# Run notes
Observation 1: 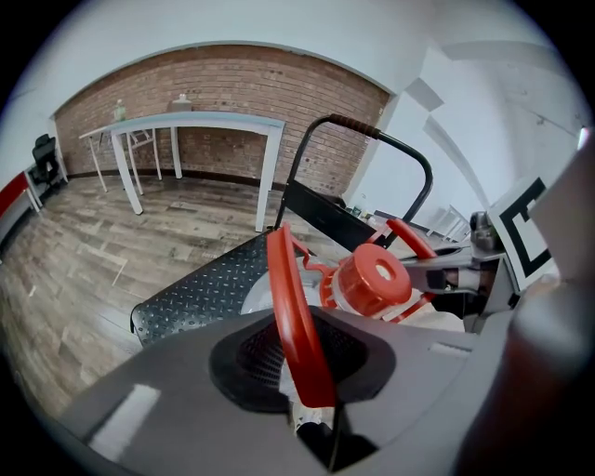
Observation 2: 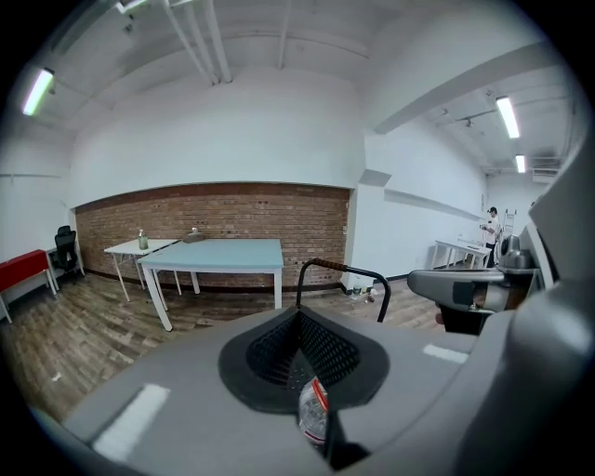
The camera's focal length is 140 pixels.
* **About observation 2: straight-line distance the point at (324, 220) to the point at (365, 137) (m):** 1.09
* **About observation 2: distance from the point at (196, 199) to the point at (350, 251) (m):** 1.98
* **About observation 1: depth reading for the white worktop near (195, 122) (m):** 0.47
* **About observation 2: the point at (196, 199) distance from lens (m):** 1.41
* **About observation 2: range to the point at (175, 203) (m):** 1.36
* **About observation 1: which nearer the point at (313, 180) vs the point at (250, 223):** point at (250, 223)
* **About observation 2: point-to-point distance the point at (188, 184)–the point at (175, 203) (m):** 0.31
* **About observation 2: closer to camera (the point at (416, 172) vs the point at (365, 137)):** point at (365, 137)
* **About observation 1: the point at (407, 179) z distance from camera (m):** 1.46
